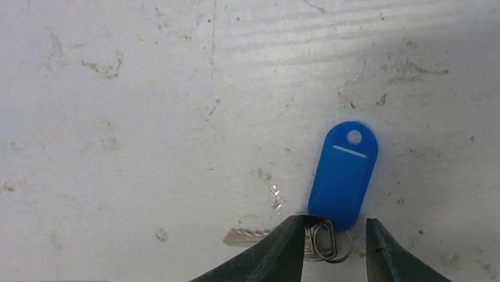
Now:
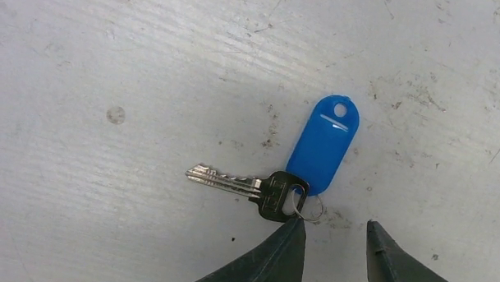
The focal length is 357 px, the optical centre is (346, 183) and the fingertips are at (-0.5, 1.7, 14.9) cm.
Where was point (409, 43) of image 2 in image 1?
[358, 25]
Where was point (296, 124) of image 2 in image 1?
[293, 172]
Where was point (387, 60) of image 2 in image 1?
[343, 60]
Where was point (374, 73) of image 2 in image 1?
[338, 82]
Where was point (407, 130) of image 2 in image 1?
[410, 119]
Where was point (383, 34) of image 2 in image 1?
[323, 35]
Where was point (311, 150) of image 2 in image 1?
[330, 186]
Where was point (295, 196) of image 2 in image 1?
[324, 236]
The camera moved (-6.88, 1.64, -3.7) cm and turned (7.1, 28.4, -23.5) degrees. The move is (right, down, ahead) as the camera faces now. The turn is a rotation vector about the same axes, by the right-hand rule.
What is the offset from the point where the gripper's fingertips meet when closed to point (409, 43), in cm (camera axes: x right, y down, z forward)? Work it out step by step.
In image 1: (358, 25)
Lens distortion: small
Without the rotation = (358, 25) rotated by (-7.1, -28.4, 23.5) degrees = (236, 48)
Shift in x = 236 − 409 = -173 px
Pixels from centre = 236 − 346 = -110 px
Depth = (focal length × move right − pixels from centre × move ahead) ÷ shift = (357 × (-6.88) − (-110) × (-3.7)) ÷ (-173) = (-2456.16 − 407) ÷ (-173) = -2863.16 ÷ (-173) = 16.6 cm
Right of the camera = (x − centre x) × depth ÷ focal length = (409 − 346) × 16.6 ÷ 357 = 2.9 cm
Down from the camera = (y − centre y) × depth ÷ focal length = (43 − 183) × 16.6 ÷ 357 = -6.5 cm
From the fingertips = (right, down, depth) − fingertips = (2.9, -6.5, 16.6) − (-0.5, 1.7, 14.9) = (3.4, -8.2, 1.7) cm
Would the fingertips close on that exact spot? no
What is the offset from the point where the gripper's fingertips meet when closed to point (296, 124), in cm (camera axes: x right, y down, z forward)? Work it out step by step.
In image 1: (293, 172)
Lens distortion: small
Without the rotation = (293, 172) rotated by (-7.1, -28.4, 23.5) degrees = (86, 152)
Shift in x = 86 − 296 = -210 px
Pixels from centre = 86 − 346 = -260 px
Depth = (focal length × move right − pixels from centre × move ahead) ÷ shift = (357 × (-6.88) − (-260) × (-3.7)) ÷ (-210) = (-2456.16 − 962) ÷ (-210) = -3418.16 ÷ (-210) = 16.3 cm
Right of the camera = (x − centre x) × depth ÷ focal length = (296 − 346) × 16.3 ÷ 357 = -2.3 cm
Down from the camera = (y − centre y) × depth ÷ focal length = (124 − 183) × 16.3 ÷ 357 = -2.7 cm
From the fingertips = (right, down, depth) − fingertips = (-2.3, -2.7, 16.3) − (-0.5, 1.7, 14.9) = (-1.8, -4.4, 1.4) cm
Would the fingertips close on that exact spot? no
